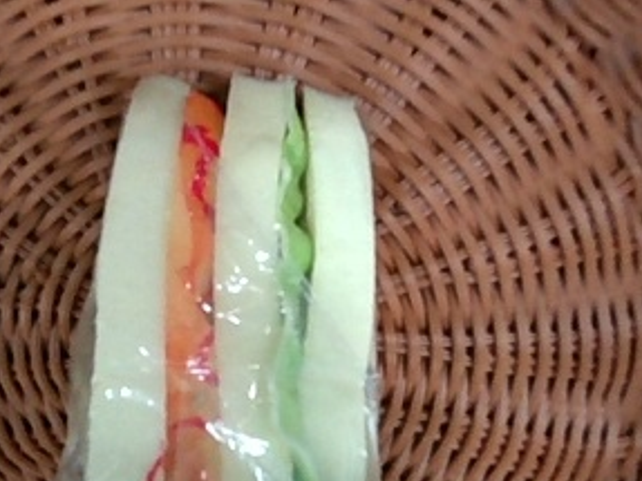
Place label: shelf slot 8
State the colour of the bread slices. The bread slices are pale, creamy white.
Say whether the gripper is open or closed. No gripper is visible
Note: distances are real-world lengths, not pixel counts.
Between point (1,52) and point (640,323), what's the distance? Tell me briefly. About 15.9 cm, straight-line.
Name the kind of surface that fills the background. Brown woven wicker
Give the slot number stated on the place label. Slot 8
